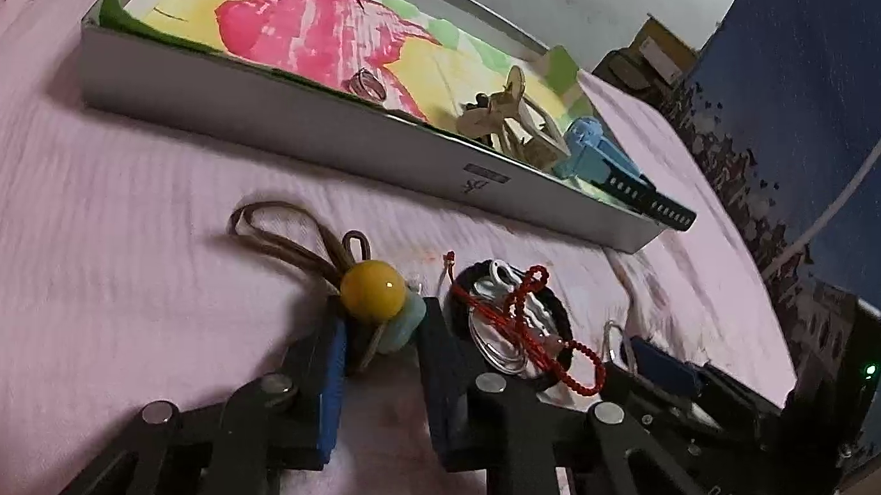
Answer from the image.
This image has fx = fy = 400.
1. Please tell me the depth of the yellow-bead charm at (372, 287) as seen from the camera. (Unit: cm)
10.0 cm.
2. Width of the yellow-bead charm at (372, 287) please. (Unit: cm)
Looks like 1.7 cm.
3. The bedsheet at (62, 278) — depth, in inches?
It's 3.0 in away.
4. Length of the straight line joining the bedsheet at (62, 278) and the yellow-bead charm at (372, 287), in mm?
They're about 83 mm apart.
